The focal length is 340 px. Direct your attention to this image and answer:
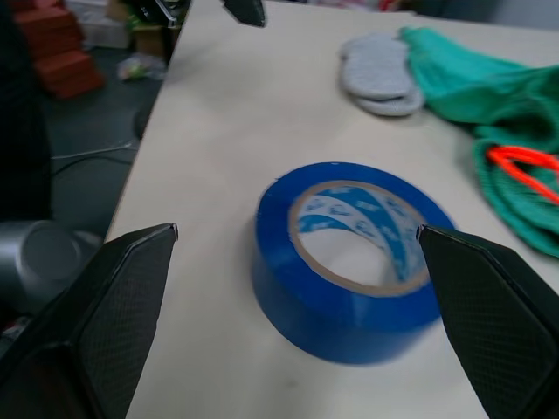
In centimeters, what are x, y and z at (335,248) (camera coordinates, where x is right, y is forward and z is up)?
(3.6, 21.9, -2.6)

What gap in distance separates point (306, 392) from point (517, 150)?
26.5 centimetres

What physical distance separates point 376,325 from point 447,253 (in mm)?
69

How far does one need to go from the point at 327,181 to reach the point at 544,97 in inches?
8.93

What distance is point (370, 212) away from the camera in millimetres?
215

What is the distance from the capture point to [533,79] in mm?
293

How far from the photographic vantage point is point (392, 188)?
208 millimetres

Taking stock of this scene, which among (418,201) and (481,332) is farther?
(418,201)

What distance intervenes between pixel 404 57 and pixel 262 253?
0.393 m

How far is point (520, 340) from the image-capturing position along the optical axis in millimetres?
60

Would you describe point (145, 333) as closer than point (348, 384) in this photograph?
Yes

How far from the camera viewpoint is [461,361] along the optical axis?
8.0cm

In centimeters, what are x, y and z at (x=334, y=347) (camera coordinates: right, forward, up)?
(2.6, 15.8, -6.5)

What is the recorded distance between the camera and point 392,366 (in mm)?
171

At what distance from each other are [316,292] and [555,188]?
234mm

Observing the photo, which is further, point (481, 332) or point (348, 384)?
point (348, 384)

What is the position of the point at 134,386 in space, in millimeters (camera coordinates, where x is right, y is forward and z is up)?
(-31, 72, -38)

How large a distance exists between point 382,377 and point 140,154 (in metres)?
0.235

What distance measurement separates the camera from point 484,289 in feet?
0.231

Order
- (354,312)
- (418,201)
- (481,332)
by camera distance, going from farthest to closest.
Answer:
1. (418,201)
2. (354,312)
3. (481,332)

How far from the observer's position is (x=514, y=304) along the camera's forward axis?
0.062 metres

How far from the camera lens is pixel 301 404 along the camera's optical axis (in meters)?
0.155

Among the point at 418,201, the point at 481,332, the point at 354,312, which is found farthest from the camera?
the point at 418,201
